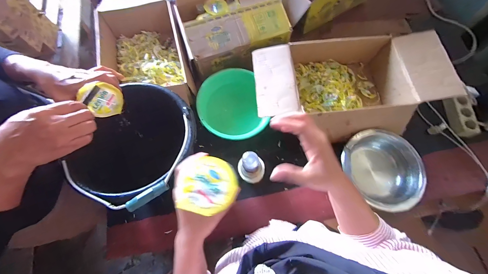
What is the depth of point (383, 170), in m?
0.572
